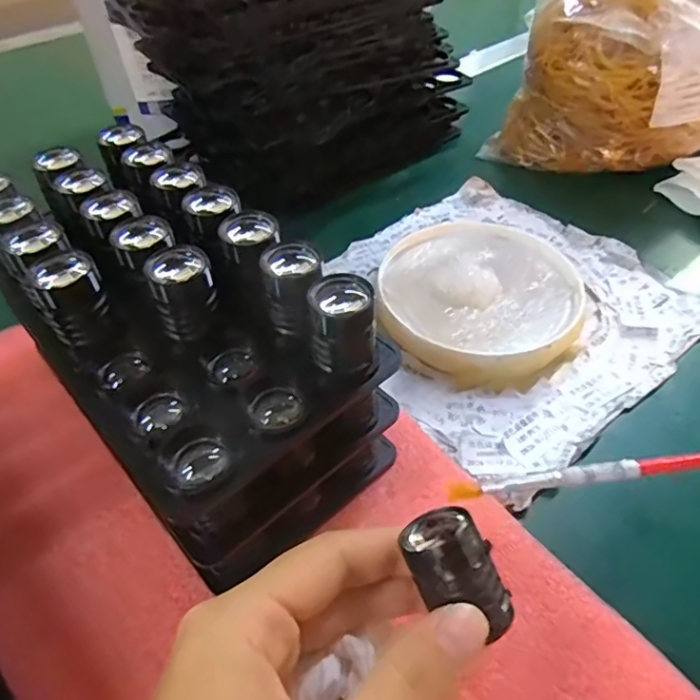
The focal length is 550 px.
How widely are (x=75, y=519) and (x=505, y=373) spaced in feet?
0.72

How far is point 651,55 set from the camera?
0.36m

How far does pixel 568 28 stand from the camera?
38.2cm

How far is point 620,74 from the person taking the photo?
0.38m

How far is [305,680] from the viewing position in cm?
16.2

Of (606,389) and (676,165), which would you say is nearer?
(606,389)

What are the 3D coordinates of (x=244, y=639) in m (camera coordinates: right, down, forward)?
(-0.026, 0.072, 0.136)

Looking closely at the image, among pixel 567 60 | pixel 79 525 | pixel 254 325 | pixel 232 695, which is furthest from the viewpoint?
pixel 567 60

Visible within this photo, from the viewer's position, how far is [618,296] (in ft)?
1.11

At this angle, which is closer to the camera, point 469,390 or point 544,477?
point 544,477

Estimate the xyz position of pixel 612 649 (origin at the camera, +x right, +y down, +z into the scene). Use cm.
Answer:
(9.6, 11.0, 20.1)

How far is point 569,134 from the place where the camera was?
42.0 centimetres

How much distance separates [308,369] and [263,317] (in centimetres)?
2.9

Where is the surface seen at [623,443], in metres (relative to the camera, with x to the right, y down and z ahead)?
(0.136, 0.047, 0.273)

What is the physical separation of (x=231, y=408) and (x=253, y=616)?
74 mm

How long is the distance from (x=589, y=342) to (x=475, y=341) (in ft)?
0.23

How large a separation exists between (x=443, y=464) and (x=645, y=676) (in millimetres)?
107

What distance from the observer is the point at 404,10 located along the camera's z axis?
1.250 feet

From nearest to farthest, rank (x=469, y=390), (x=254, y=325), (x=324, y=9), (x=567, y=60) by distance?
(x=254, y=325) → (x=469, y=390) → (x=324, y=9) → (x=567, y=60)

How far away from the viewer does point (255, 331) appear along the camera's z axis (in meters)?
0.21

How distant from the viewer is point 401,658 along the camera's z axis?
13.9cm

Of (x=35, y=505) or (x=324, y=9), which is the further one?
(x=324, y=9)

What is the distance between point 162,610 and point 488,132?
534mm
